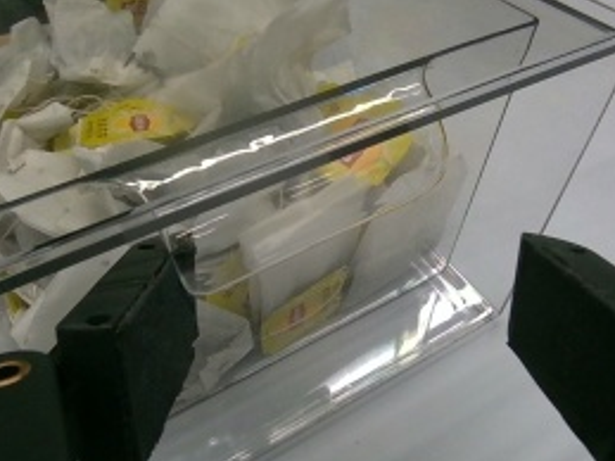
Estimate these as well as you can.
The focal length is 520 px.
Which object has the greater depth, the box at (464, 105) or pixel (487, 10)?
Pixel (487, 10)

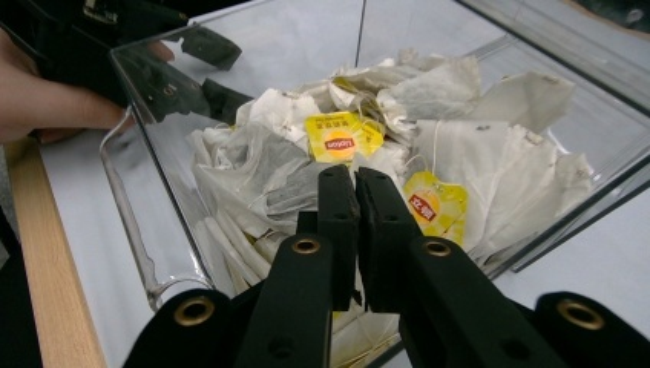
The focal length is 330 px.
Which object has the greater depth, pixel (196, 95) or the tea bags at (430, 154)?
Pixel (196, 95)

